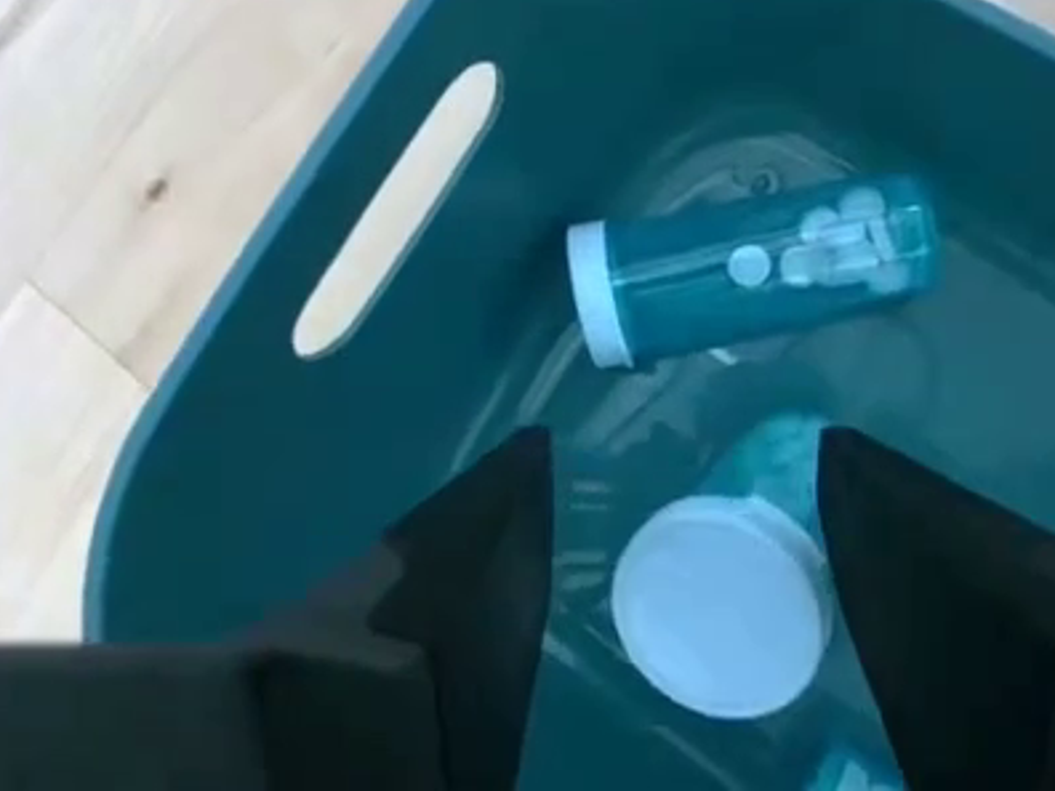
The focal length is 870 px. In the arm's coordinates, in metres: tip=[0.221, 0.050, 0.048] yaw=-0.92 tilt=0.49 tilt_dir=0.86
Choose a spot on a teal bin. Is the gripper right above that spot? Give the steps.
Teal bin: pixel (632, 99)
Going straight down, the gripper lands at: (698, 456)
Offset right in the image ≈ -0.010 m
Offset up in the image ≈ 0.061 m
Image right, in the arm's axes = (cos(yaw), sin(yaw)) = (cos(-0.92), sin(-0.92)) = (0.606, -0.796)
Image up, in the arm's axes = (-sin(yaw), cos(yaw)) = (0.796, 0.606)
Move = offset right * image right + offset up * image up = -0.010 * (0.606, -0.796) + 0.061 * (0.796, 0.606) = (0.042, 0.045) m
Goal = tip + move = (0.221, 0.050) + (0.042, 0.045) = (0.263, 0.095) m
Distance to move = sqrt(0.042^2 + 0.045^2) = 0.062 m
Lined up (within 0.02 m)? 0.062 >= 0.02, so no
